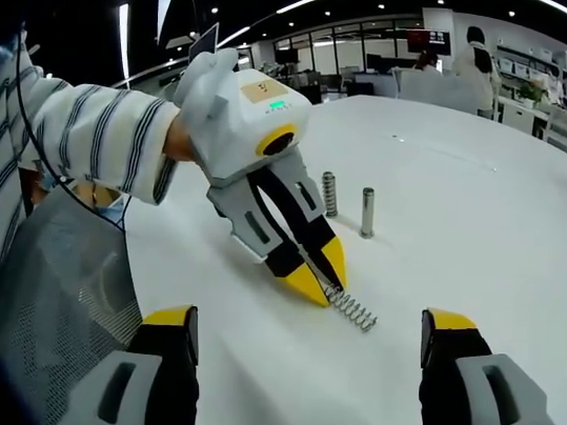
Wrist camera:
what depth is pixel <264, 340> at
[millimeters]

166 mm

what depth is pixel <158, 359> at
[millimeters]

59 mm

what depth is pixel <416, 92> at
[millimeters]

922 mm

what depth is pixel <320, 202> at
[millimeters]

189 mm

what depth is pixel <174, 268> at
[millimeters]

254 mm

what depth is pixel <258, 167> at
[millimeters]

167 mm

